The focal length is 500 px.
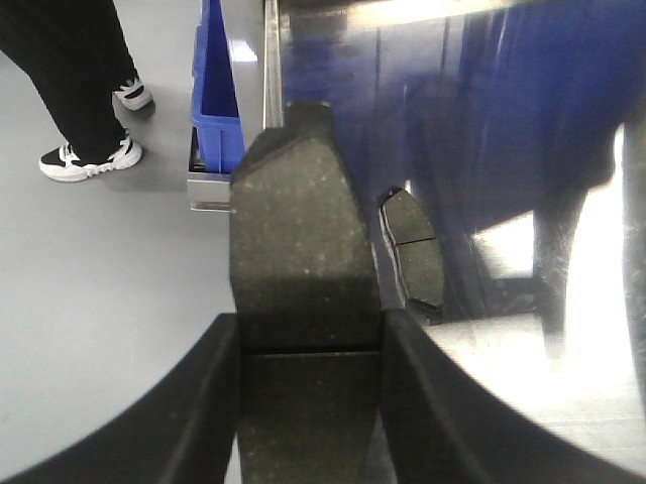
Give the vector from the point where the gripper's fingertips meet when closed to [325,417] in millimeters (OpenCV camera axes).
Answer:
(3, 19, 5)

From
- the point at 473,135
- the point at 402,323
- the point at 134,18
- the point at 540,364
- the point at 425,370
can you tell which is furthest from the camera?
the point at 134,18

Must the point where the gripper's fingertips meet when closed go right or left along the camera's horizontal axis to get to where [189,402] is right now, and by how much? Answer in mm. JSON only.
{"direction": "left", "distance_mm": 19}

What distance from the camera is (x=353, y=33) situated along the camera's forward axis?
0.531 meters

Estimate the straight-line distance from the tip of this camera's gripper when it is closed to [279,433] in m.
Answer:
0.027

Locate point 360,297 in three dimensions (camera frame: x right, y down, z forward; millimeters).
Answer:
(11, 17, 111)

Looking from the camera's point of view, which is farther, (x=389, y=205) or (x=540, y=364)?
(x=389, y=205)

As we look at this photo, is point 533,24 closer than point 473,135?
No

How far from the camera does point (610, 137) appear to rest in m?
0.457

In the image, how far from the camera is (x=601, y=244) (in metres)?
0.401

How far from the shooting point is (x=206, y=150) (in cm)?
88.7

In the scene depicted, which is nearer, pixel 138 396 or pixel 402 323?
pixel 402 323

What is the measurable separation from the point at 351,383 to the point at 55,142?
153.9 centimetres

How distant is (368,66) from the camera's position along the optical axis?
0.506m

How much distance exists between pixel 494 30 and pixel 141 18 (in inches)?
59.21

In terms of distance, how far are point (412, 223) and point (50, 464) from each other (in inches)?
14.56

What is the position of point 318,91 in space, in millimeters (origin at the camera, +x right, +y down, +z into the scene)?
(7, -129, 489)

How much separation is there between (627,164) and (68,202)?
128.5 cm

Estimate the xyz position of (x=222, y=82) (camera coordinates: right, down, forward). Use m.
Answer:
(-0.173, -0.274, 0.972)

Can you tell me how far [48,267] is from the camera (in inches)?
48.65

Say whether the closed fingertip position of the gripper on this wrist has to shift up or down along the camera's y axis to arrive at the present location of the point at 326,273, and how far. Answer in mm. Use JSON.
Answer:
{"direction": "up", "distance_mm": 19}

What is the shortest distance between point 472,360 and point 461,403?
0.292 meters

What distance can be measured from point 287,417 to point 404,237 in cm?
29.3

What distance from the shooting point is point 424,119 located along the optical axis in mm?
469

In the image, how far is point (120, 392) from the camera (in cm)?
109.2

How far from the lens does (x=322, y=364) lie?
0.115m

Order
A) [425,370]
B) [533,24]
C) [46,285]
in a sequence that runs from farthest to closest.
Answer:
[46,285] → [533,24] → [425,370]
